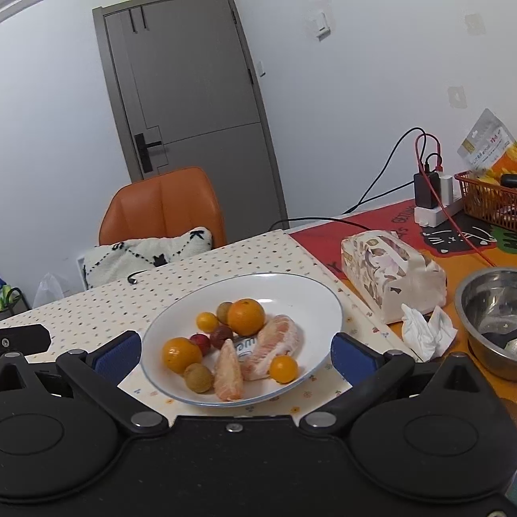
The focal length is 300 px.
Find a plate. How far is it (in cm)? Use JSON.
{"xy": [304, 298], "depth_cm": 31.9}
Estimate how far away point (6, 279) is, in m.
1.574
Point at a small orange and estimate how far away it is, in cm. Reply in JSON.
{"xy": [284, 368], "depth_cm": 23.0}
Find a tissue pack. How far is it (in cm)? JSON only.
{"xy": [385, 270], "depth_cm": 27.5}
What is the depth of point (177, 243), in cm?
90.5
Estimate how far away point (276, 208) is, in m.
1.885
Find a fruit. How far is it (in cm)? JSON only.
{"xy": [180, 352], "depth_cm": 26.4}
